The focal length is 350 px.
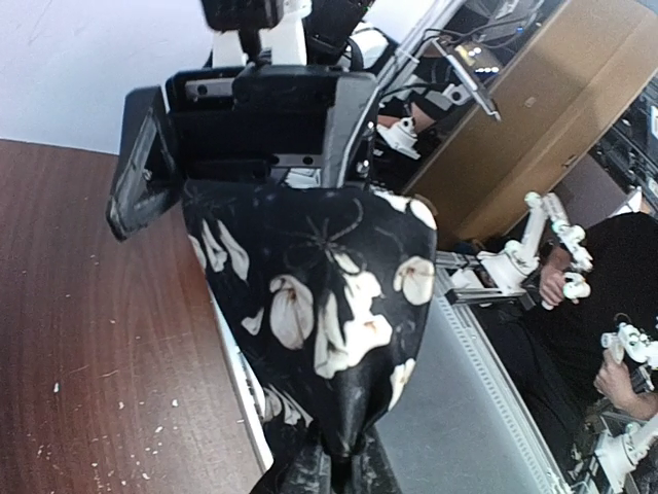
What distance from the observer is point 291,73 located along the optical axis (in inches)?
5.85

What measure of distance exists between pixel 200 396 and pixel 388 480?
30.2 centimetres

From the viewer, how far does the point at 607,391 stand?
2.262 feet

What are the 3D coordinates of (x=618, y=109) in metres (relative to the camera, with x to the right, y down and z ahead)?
(1.939, -1.021, 1.699)

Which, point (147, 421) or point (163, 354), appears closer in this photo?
point (147, 421)

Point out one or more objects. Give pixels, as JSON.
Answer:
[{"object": "tie", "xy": [319, 309]}]

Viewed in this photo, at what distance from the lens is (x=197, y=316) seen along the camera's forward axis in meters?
0.370

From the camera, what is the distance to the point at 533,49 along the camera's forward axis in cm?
177.7

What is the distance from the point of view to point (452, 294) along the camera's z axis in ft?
2.328

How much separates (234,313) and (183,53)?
0.524m

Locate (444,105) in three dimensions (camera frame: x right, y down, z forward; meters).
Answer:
(0.251, -0.357, 0.735)

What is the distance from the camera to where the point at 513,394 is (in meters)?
0.615

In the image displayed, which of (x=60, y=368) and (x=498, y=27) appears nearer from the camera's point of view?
(x=60, y=368)

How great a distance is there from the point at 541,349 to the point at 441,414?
1.910 ft

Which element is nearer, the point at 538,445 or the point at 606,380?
the point at 538,445

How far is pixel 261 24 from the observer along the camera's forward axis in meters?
0.125

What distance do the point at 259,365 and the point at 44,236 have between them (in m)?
0.386

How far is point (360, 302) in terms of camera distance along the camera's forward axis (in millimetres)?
85
